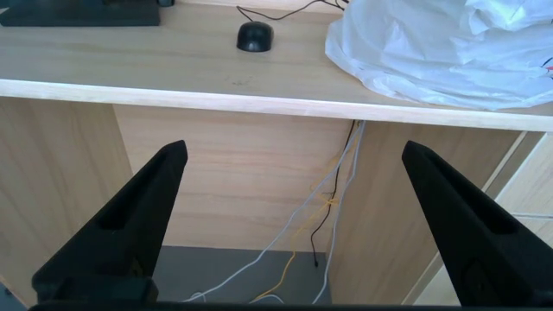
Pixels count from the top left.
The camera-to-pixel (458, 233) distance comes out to 0.092 metres.
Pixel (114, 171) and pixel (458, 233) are 0.928 metres apart.
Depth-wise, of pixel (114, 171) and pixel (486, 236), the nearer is pixel (486, 236).
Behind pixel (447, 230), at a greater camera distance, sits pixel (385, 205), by 0.574 metres.
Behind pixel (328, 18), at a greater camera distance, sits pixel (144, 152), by 0.316 metres.
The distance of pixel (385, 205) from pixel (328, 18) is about 0.441 metres.
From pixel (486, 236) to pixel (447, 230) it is 0.019 metres.
